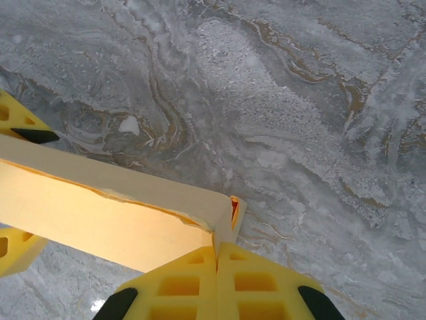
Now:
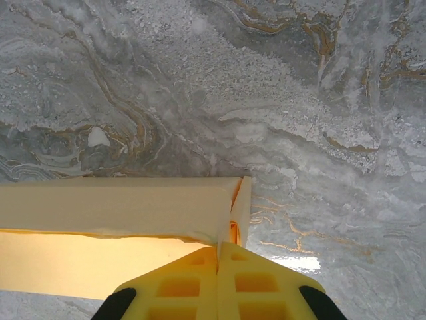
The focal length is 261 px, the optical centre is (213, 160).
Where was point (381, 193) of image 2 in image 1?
[385, 251]
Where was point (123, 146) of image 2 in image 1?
[150, 139]
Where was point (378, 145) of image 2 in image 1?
[389, 203]
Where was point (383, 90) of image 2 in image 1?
[401, 154]
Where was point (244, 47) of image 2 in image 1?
[285, 87]
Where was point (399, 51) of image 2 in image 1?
[420, 125]
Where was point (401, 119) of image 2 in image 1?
[415, 185]
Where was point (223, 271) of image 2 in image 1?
on the gripper
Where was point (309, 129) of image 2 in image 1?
[326, 171]
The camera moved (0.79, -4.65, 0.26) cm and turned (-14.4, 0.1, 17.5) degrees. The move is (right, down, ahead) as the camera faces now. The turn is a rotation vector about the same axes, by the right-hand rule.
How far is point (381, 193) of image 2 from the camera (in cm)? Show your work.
In image 1: (385, 251)
Lens distortion: small
Corrected for the turn = (385, 251) rotated by (14.4, -0.1, -17.5) degrees = (388, 130)
Parallax in y = 130 - 193 = -63 px
Pixels from centre = 130 - 160 = -30 px
Depth = (focal length × move down - pixels from centre × move ahead) / parallax = (261 × (-4.65) - (-30) × 0.26) / (-63) = (-1213.65 - (-7.8)) / (-63) = -1205.85 / (-63) = 19.1 cm
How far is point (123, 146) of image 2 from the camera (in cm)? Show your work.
In image 1: (150, 139)
Lens distortion: small
Corrected for the turn = (150, 139) rotated by (14.4, -0.1, -17.5) degrees = (133, 93)
Parallax in y = 93 - 146 = -53 px
Pixels from centre = 93 - 160 = -67 px
Depth = (focal length × move down - pixels from centre × move ahead) / parallax = (261 × (-4.65) - (-67) × 0.26) / (-53) = (-1213.65 - (-17.42)) / (-53) = -1196.23 / (-53) = 22.6 cm
